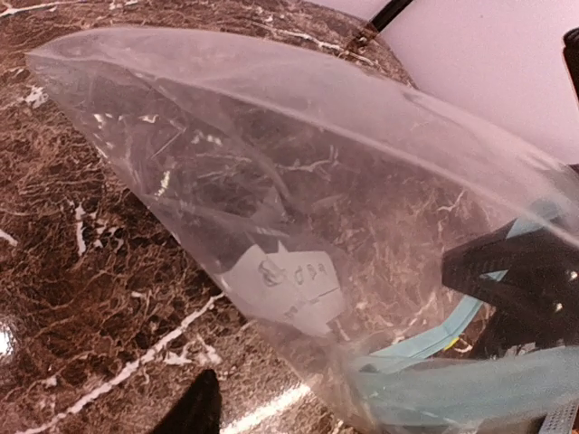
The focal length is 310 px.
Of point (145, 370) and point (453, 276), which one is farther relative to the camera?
point (145, 370)

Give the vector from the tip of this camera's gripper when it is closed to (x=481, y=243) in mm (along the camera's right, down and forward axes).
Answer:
(91, -42, 31)

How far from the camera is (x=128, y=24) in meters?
0.29

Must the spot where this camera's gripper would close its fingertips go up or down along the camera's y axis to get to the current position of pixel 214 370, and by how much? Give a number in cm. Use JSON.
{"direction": "down", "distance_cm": 6.2}

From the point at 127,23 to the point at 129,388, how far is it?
0.37m

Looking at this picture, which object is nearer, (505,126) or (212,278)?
(212,278)

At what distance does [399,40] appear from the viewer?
2.269 ft

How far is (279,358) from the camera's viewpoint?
0.800 feet

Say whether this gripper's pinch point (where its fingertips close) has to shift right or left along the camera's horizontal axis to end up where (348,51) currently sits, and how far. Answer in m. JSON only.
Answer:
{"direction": "right", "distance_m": 0.122}

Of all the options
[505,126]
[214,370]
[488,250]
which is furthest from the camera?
[505,126]

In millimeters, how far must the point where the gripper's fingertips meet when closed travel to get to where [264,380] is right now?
159

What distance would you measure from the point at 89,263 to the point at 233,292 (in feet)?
0.39

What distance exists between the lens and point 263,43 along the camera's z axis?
39.0 centimetres

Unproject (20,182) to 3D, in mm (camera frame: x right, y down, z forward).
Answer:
(-206, -29, 184)

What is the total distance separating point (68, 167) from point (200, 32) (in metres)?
0.25

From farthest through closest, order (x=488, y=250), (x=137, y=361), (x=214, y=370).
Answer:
(x=214, y=370) > (x=137, y=361) > (x=488, y=250)

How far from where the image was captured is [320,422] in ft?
0.78

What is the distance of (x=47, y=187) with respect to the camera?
196 mm

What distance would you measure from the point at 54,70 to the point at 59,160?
0.11 metres

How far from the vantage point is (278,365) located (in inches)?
9.49

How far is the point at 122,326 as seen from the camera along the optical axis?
0.19 meters

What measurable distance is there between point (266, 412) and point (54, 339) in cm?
17.2

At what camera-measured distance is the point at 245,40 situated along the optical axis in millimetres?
374

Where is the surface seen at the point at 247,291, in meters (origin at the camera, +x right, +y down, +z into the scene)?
(-0.029, 0.061, 0.255)

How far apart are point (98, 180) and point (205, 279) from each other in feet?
0.40

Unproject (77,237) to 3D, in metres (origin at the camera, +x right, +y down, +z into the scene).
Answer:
(-0.153, 0.014, 0.198)

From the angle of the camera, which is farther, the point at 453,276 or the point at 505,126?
the point at 505,126
